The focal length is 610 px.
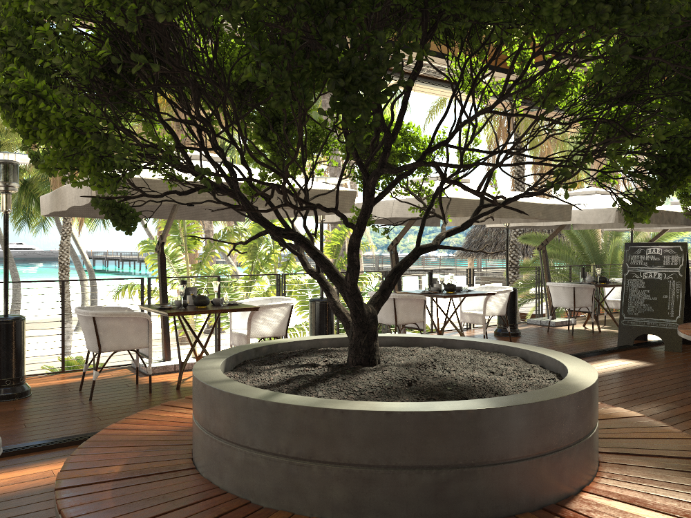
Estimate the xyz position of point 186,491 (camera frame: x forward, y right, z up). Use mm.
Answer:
(2017, -520, -759)

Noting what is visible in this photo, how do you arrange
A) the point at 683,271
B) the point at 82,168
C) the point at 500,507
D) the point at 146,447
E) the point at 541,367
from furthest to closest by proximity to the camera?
the point at 683,271
the point at 541,367
the point at 146,447
the point at 500,507
the point at 82,168

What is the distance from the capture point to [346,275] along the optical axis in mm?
2370

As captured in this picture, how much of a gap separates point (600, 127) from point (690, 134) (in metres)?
0.89

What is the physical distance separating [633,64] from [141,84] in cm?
219

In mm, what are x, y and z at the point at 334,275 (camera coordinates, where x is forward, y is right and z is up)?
(2561, -45, -68)

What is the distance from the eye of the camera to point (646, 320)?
8064 millimetres

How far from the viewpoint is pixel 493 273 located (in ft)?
135

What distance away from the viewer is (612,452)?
7.85ft

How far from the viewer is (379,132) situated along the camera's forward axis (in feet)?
7.09

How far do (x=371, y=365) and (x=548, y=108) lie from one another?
54.6 inches

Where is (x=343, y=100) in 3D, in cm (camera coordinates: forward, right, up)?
(132, 0, 34)

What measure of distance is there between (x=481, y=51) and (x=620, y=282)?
8958 millimetres

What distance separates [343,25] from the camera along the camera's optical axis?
1.24 metres

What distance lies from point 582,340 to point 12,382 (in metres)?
7.12

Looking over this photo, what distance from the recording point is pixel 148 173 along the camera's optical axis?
4.84m

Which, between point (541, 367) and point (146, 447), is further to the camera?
point (541, 367)

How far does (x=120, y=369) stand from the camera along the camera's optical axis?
22.0ft

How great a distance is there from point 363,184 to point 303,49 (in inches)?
48.6

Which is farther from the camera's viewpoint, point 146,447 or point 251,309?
point 251,309

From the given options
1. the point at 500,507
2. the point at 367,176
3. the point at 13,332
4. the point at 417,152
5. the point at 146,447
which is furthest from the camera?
the point at 13,332

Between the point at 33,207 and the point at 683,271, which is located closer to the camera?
the point at 683,271

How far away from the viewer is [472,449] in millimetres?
1800
